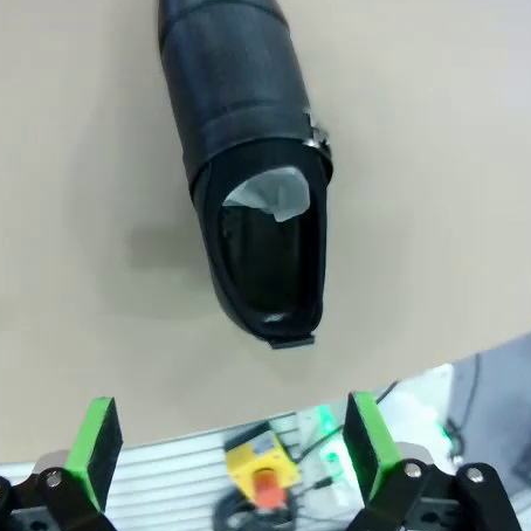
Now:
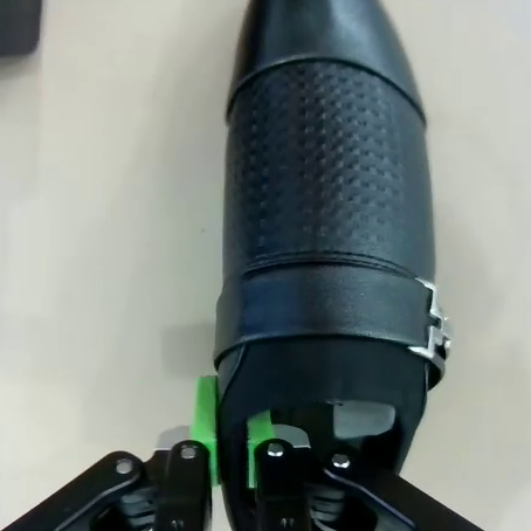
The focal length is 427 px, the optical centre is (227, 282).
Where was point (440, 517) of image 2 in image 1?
on the gripper
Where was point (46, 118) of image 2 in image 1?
out of view
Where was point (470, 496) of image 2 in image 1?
[111, 324]
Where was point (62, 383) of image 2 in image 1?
out of view
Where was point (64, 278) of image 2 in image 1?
out of view
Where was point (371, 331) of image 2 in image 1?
moved
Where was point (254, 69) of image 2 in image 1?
moved
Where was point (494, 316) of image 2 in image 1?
[43, 171]
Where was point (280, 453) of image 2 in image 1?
on the gripper
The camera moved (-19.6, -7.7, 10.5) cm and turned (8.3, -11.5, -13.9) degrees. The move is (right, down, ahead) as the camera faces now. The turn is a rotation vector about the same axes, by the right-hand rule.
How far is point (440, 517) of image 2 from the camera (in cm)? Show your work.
In image 1: it moves with the camera, so can't triangulate
Depth ≈ 7.3 cm
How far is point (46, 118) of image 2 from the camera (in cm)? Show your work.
In image 1: out of view, so can't triangulate
Depth ≈ 20.0 cm
